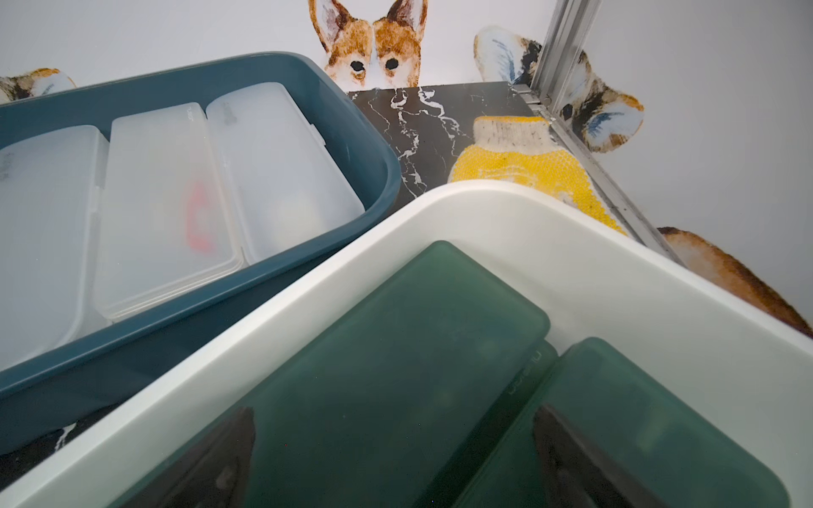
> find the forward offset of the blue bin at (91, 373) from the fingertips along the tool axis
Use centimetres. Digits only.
2.3
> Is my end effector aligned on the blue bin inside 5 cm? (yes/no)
No
